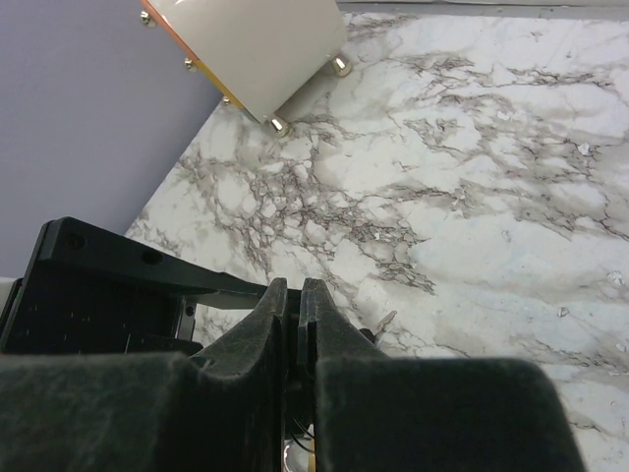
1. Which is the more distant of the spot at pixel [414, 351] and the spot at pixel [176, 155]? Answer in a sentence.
The spot at pixel [176, 155] lies farther out.
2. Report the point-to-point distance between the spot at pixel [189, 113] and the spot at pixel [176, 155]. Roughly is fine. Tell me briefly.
~0.08 m
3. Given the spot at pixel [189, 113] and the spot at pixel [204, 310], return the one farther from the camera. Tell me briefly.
The spot at pixel [189, 113].
